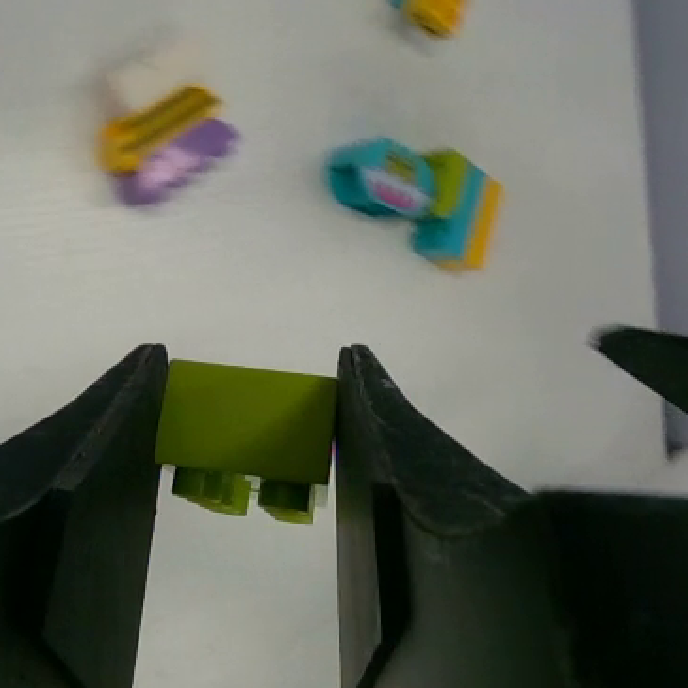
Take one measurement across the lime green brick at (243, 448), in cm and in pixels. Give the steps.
Actual size ≈ 2.7 cm
Opposite edges: (236, 514), (252, 370)
Size in the image = √((252 − 236)² + (514 − 370)²) = 145 px
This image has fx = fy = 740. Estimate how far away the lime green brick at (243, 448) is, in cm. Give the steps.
Depth = focal length × actual size ÷ size in the image = 740 × 2.7 ÷ 145 = 13.8 cm
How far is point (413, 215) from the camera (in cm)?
47.6
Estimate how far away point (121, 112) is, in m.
0.349
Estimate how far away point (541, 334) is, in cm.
59.4
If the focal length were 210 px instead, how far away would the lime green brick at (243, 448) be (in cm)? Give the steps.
Depth = focal length × actual size ÷ size in the image = 210 × 2.7 ÷ 145 = 3.9 cm
